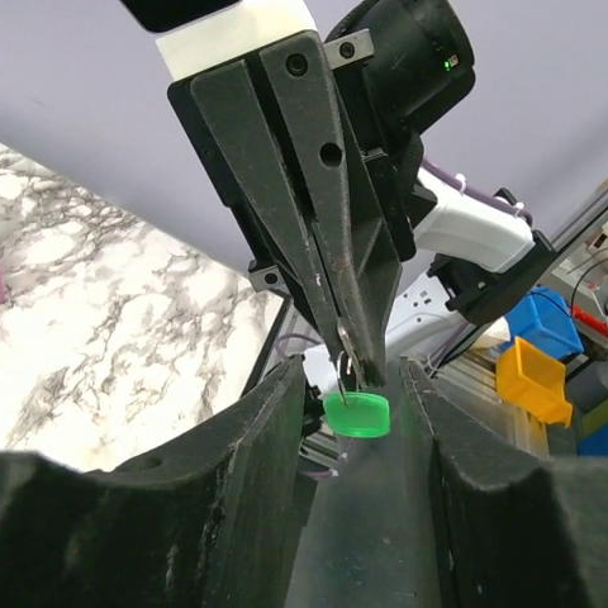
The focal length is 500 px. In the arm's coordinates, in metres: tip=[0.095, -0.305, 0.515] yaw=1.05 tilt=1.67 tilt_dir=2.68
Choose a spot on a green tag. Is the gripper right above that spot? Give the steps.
Green tag: at (364, 417)
Where the gripper would land: (332, 393)
Offset right in the image ≈ 0.013 m
Offset up in the image ≈ -0.003 m
Image right, in the arm's axes = (cos(yaw), sin(yaw)) = (cos(1.05), sin(1.05)) = (0.498, 0.867)
Image up, in the arm's axes = (-sin(yaw), cos(yaw)) = (-0.867, 0.498)
Move = offset right × image right + offset up × image up = 0.013 × (0.498, 0.867) + (-0.003) × (-0.867, 0.498) = (0.009, 0.010) m
Goal = tip + move = (0.095, -0.305) + (0.009, 0.010) = (0.104, -0.295) m
Length of the move = √(0.009² + 0.010²) = 0.013 m
Lined up (within 0.02 m)? 0.013 < 0.02, so yes
